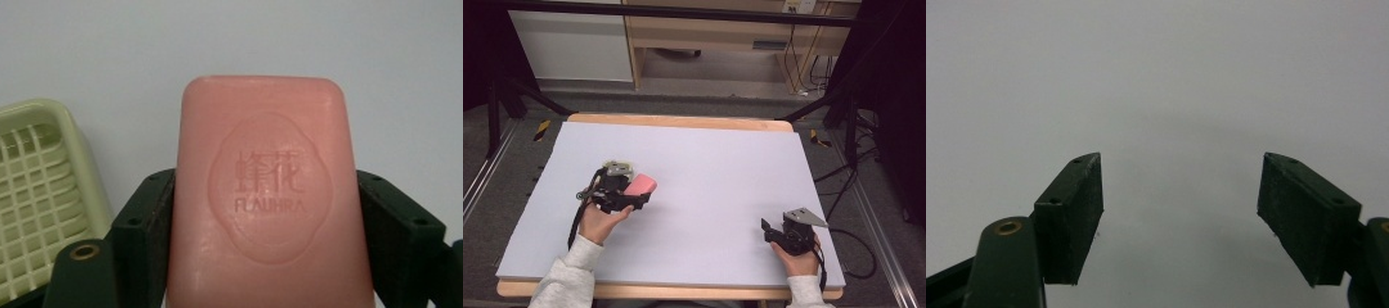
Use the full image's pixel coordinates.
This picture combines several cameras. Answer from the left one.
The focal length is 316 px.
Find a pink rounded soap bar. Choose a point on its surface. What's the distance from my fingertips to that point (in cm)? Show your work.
Where the fingertips would meet: at (255, 195), depth ~ 11.4 cm
Pink rounded soap bar: at (269, 211), depth ~ 7.3 cm
Forward = object depth - fingertip depth = 7.3 - 11.4 = -4.1 cm
Right of the fingertips ~ 0.0 cm
Down from the fingertips ~ 0.1 cm
Straight-line distance = sqrt(forward**2 + right**2 + down**2) = sqrt((-4.1)**2 + 0.0**2 + 0.1**2) = 4.1 cm
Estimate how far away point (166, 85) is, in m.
0.239
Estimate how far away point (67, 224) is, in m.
0.168
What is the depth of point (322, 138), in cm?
8.0
